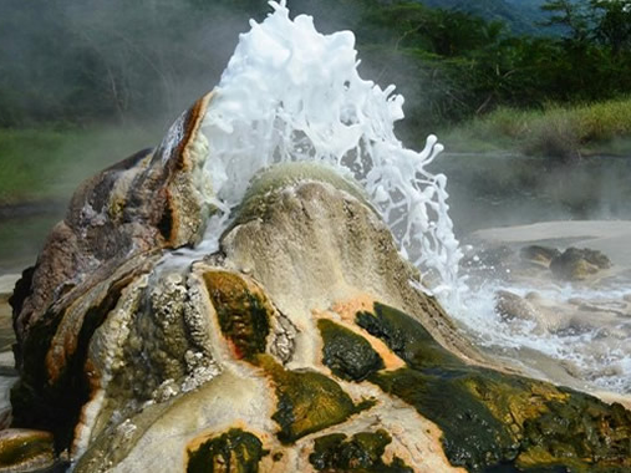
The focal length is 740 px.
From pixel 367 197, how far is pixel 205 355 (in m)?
1.52

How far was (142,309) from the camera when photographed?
299cm

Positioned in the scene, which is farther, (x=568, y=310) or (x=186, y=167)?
(x=568, y=310)

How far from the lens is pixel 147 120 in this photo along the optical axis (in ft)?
77.3

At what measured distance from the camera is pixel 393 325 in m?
3.26

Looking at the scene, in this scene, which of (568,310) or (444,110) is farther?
(444,110)

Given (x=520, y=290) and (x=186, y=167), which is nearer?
(x=186, y=167)

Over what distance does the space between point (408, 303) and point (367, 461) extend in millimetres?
1437

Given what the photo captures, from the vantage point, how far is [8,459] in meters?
2.99

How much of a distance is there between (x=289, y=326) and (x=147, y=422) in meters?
0.72

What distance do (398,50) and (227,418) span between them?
82.5 feet

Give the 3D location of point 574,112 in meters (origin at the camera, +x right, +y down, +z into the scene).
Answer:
(7.15, -3.42, 20.34)

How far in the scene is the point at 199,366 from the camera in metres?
2.81

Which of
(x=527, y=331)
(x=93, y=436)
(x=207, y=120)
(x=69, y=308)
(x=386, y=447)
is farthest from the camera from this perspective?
(x=527, y=331)

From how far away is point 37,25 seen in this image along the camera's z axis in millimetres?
24963

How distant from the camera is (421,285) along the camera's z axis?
157 inches

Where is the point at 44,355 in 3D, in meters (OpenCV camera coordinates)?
(-1.21, 0.53, 3.31)

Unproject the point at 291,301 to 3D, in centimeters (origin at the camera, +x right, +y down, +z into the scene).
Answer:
(-10, 28, 322)

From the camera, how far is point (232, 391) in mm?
2683

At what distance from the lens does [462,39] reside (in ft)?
106

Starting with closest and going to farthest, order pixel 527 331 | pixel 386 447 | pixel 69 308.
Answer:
pixel 386 447, pixel 69 308, pixel 527 331

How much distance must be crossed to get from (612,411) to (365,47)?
23931 mm

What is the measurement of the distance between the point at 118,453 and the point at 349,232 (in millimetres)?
1530
